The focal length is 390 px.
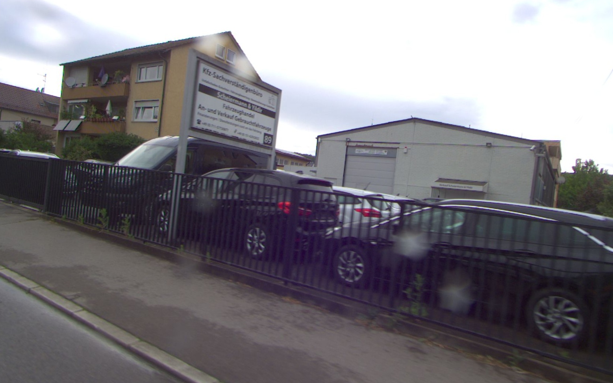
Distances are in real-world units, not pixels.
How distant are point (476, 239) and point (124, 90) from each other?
98.4 feet

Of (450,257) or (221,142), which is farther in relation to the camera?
(221,142)

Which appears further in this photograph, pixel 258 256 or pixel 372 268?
pixel 258 256

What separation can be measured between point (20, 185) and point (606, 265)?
1295cm

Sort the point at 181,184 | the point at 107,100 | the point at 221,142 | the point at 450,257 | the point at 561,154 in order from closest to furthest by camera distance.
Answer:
the point at 450,257
the point at 181,184
the point at 221,142
the point at 107,100
the point at 561,154

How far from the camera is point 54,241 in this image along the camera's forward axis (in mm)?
7093

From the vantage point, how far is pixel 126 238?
725 centimetres

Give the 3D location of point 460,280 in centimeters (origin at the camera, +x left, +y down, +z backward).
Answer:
(-188, 105, -465)

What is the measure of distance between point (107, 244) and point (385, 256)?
5.08 meters

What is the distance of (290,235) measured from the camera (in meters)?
5.22

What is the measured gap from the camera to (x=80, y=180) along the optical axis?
330 inches

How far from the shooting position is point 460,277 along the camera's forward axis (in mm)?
4588

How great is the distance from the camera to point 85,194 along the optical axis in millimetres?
8218

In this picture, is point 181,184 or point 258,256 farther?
point 181,184

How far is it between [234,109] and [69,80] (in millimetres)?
31959

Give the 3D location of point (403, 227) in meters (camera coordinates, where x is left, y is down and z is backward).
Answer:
(-1.11, 0.40, -4.40)

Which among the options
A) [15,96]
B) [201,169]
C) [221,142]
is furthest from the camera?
[15,96]

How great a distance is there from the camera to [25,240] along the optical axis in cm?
697

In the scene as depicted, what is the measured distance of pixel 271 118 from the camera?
949 cm

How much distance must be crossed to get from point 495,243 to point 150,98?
27794mm

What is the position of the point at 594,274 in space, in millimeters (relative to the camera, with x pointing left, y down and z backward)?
(-3048, 848, -3961)

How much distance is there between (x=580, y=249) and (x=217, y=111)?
6623 millimetres

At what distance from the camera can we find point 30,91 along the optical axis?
189ft
